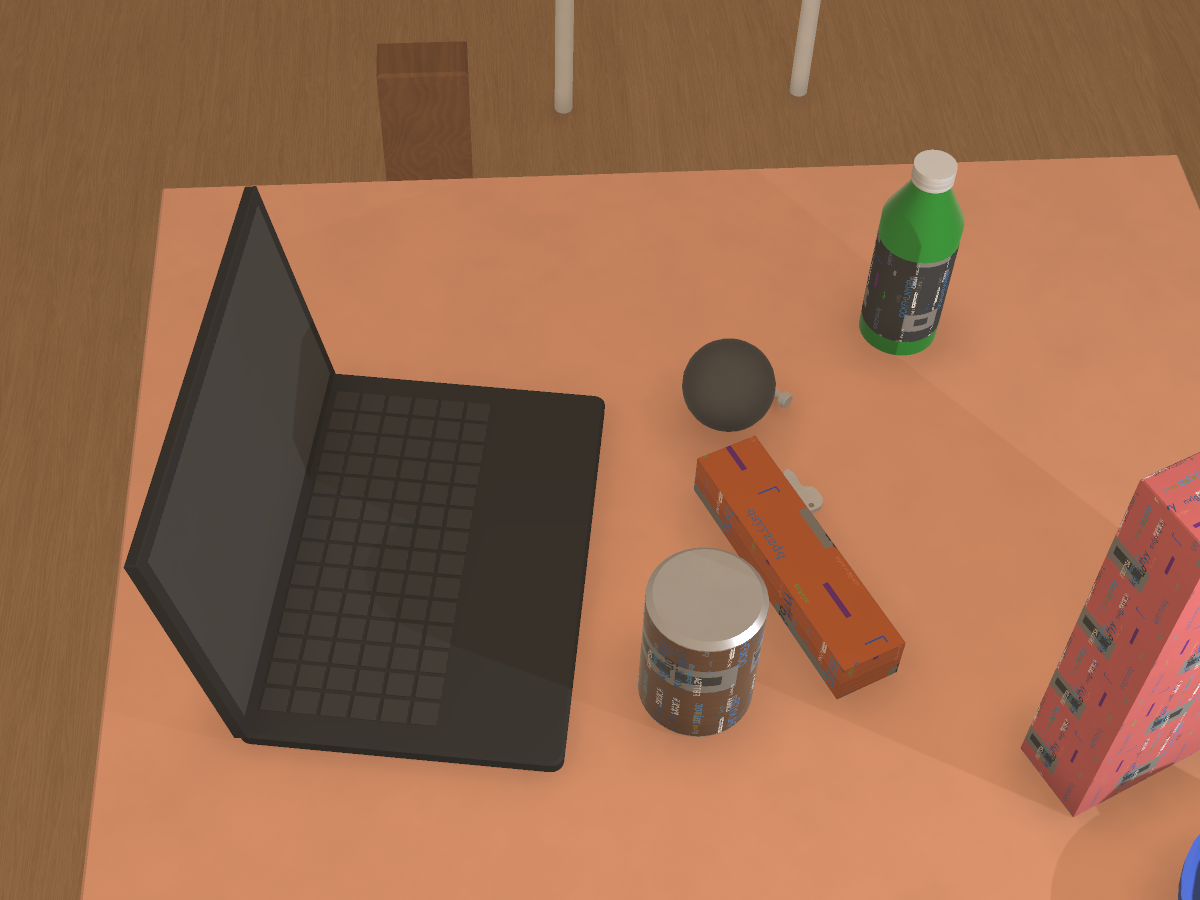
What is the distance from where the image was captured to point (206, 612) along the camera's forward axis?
3.341 ft

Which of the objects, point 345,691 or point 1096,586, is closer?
point 1096,586

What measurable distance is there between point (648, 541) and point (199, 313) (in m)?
0.394

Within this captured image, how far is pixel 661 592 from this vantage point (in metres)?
1.028

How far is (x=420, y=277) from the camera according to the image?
1.335m

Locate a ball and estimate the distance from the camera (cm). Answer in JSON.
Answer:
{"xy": [728, 385], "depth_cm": 119.8}

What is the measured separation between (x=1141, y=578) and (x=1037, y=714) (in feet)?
0.592

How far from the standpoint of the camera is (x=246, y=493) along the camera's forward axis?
3.558ft

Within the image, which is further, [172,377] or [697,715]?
[172,377]

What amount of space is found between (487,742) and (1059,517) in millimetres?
435

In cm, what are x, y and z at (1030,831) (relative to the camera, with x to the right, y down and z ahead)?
(26.4, 23.4, 105.8)

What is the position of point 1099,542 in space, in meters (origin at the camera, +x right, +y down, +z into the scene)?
(0.346, 0.064, 1.195)

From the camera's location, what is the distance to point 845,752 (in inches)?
42.85

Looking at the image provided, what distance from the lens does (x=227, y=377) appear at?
1061 millimetres

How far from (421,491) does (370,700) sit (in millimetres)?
167

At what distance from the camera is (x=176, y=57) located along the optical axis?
2786 millimetres

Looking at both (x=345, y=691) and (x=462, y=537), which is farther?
(x=462, y=537)

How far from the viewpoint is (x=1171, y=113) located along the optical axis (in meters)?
2.764

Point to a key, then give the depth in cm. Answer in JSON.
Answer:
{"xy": [805, 492], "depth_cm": 121.1}
